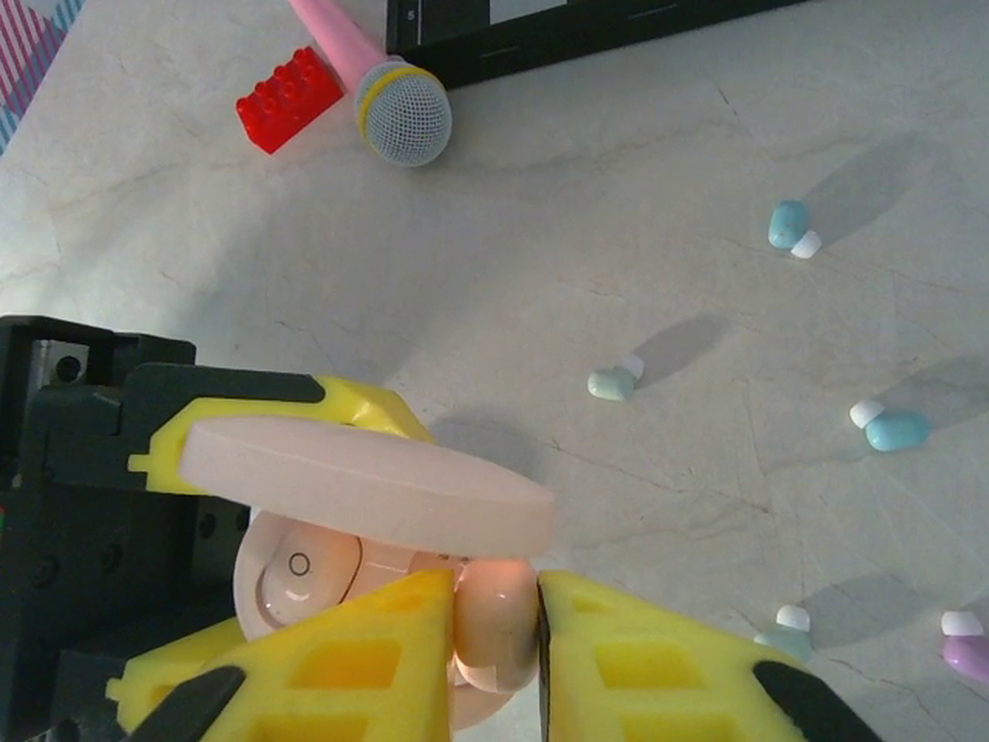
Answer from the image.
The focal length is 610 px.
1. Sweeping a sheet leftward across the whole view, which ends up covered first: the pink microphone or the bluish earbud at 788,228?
the bluish earbud
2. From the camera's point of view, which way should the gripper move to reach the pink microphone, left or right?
left
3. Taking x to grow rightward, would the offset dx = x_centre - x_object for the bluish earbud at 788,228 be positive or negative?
negative
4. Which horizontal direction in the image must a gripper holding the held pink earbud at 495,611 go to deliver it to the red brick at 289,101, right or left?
left
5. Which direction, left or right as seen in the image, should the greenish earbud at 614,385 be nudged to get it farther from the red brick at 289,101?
right
